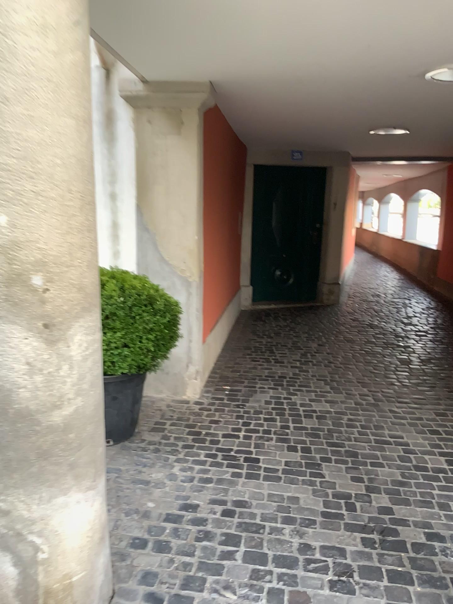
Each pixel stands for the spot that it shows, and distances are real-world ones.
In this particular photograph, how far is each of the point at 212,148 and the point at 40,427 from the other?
3817mm

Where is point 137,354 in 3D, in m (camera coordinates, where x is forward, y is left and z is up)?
(2.70, 0.48, -0.29)

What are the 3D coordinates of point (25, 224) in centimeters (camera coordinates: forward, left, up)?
(141, 56, 21)

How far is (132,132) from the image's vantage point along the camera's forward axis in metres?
3.38

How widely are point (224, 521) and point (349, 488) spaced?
69cm

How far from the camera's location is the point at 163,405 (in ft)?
11.6

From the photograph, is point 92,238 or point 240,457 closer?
point 92,238

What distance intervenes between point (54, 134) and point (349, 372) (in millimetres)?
3388

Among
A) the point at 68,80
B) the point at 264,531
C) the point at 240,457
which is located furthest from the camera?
the point at 240,457

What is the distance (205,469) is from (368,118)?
10.6ft

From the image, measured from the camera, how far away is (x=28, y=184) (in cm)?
140

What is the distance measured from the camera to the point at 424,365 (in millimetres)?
4418

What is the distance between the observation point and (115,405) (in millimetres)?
2877

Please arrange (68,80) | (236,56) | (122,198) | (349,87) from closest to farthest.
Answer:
(68,80) → (236,56) → (349,87) → (122,198)

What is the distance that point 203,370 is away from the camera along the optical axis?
12.5ft

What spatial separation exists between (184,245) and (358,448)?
67.6 inches

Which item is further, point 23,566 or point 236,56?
point 236,56

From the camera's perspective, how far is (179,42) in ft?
7.91

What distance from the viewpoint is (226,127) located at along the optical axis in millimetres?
4988

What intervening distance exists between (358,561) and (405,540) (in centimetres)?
27

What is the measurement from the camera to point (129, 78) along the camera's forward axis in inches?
125

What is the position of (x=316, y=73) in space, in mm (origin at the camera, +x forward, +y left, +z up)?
(2889, -506, 1296)

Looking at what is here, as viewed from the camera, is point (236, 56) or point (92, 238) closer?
point (92, 238)
